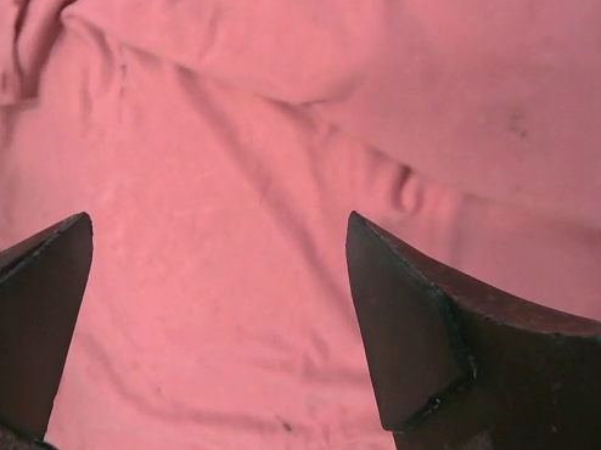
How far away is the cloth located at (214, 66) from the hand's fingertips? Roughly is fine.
170 mm
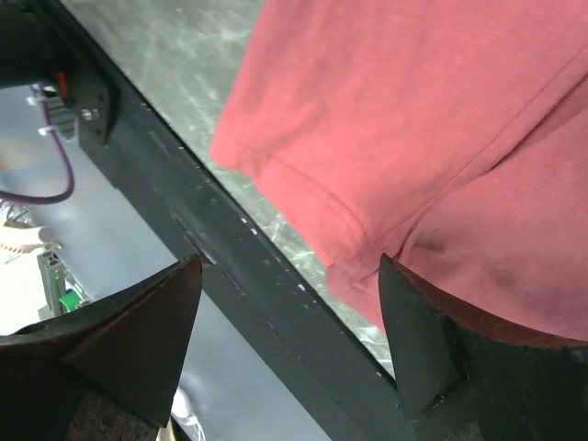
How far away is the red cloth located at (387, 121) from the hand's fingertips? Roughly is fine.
79 mm
